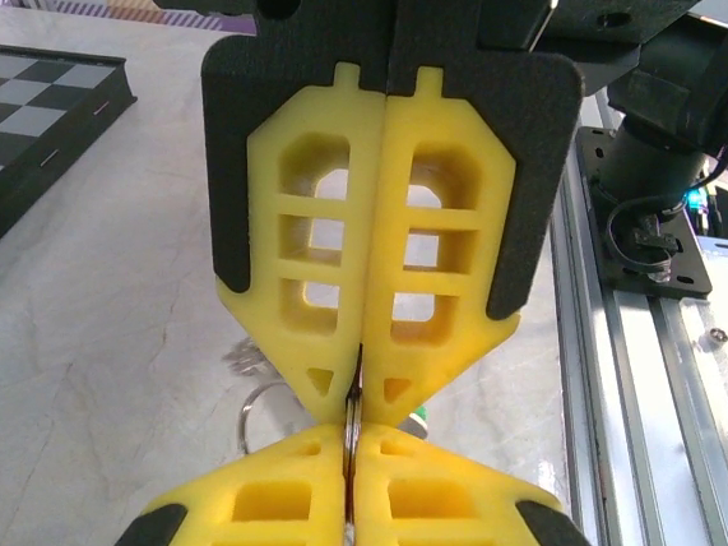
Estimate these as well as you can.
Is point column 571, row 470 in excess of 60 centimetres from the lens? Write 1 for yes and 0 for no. 0
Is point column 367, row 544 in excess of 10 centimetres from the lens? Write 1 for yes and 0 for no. 0
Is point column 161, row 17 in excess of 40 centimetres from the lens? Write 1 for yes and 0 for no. 1
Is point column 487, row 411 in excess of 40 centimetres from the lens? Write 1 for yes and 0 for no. 0
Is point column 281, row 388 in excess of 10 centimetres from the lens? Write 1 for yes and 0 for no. 1
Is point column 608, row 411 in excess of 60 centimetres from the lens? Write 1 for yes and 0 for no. 0
